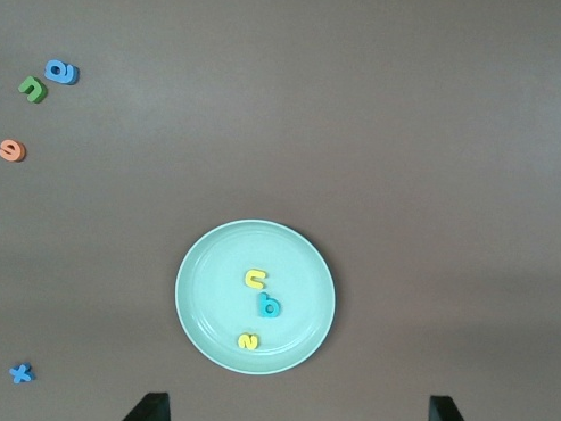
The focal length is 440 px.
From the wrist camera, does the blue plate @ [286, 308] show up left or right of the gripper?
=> Hmm, left.
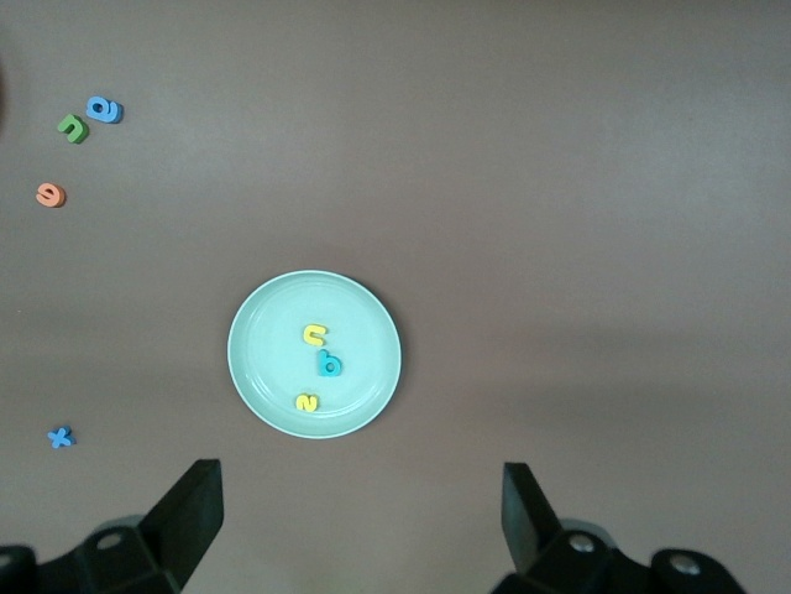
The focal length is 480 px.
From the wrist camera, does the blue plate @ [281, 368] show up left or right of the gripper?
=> Hmm, left.
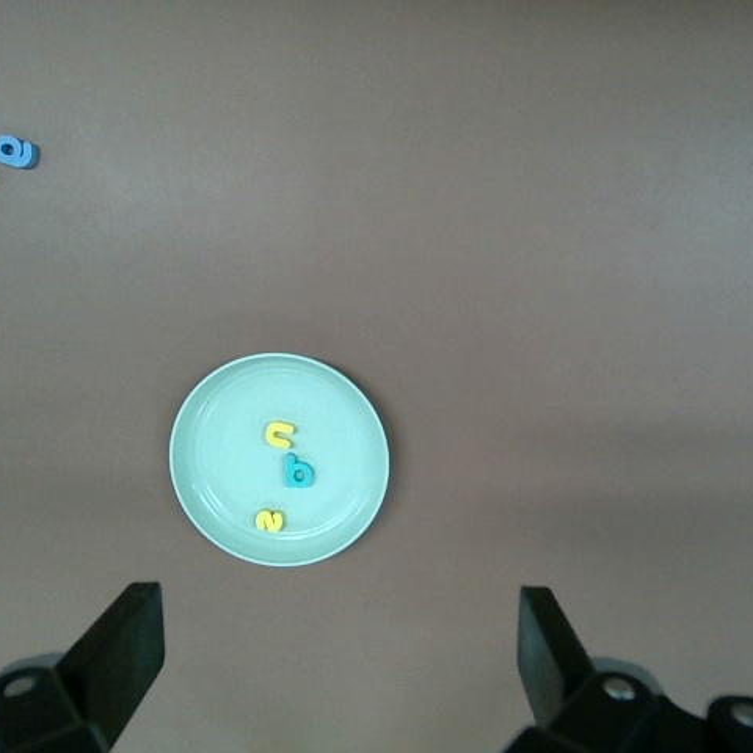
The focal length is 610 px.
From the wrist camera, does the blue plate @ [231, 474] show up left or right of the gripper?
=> Hmm, left.
